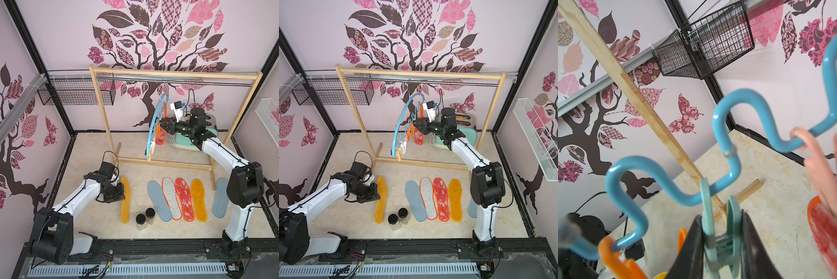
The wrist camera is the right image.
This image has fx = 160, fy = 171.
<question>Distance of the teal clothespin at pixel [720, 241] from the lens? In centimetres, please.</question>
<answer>It's 8.7 cm away.</answer>
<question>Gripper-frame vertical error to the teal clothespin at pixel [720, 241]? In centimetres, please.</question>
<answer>It's 0.1 cm down.</answer>
